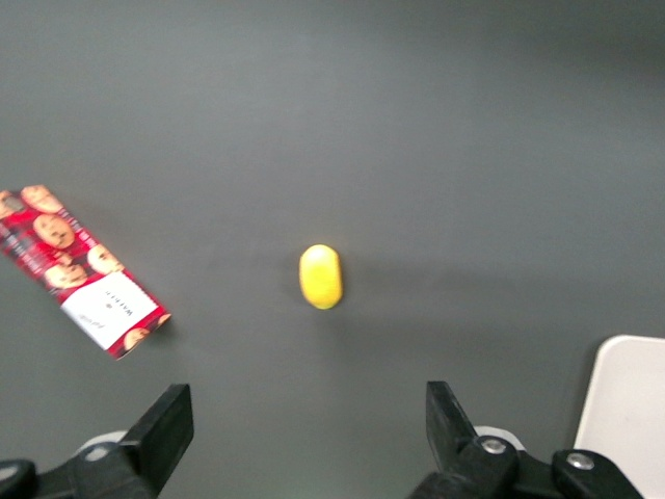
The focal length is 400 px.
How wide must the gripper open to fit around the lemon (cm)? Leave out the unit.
5.8
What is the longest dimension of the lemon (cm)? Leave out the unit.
8.8
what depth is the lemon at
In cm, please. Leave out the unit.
51.0
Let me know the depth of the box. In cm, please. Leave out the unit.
50.3
